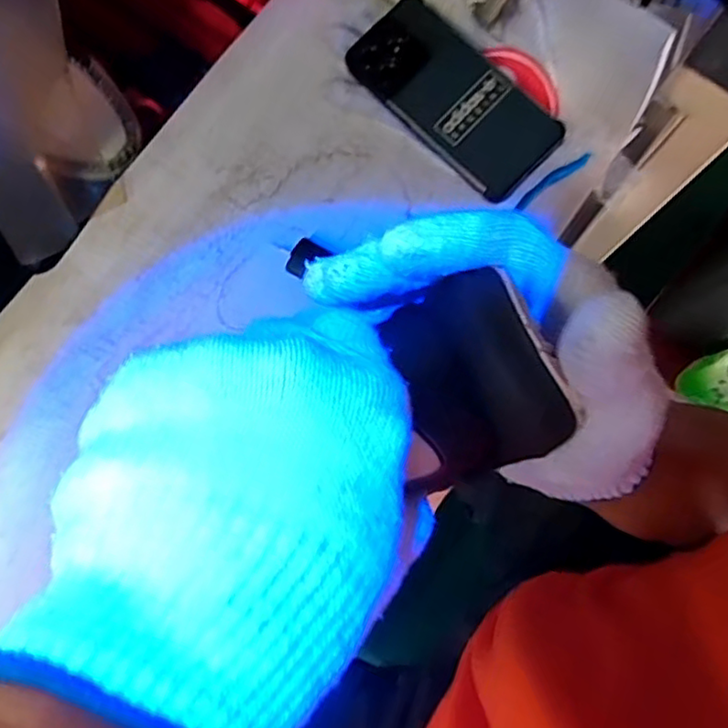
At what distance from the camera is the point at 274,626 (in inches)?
6.14

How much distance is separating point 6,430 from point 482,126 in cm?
40.6

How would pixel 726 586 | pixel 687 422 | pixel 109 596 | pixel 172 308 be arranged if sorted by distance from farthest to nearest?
pixel 172 308 → pixel 687 422 → pixel 726 586 → pixel 109 596

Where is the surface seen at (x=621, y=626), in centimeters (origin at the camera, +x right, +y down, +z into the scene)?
(14.4, 14.7, 36.2)

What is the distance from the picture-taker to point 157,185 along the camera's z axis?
48.7cm

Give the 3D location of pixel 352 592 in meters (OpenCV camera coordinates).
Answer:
(-0.003, 0.061, 0.173)

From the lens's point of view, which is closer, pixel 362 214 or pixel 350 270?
pixel 350 270

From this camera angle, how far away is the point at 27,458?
0.46 m

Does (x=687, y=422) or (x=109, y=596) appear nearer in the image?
(x=109, y=596)

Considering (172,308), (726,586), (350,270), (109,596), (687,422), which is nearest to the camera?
(109,596)

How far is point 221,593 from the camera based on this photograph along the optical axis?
15.2 cm

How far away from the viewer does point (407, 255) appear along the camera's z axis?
8.89 inches

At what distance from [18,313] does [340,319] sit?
353 millimetres

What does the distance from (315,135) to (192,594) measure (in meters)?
0.41

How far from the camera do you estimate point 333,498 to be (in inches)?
6.57

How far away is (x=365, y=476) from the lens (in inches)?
6.82

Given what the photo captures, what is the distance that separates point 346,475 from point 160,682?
2.47 inches

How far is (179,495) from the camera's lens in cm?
15.8

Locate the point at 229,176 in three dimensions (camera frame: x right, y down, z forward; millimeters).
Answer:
(-103, -144, 494)

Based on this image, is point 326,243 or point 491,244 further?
point 326,243

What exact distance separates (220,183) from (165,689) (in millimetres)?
415

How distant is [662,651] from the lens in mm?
305

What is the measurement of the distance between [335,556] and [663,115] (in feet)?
1.64
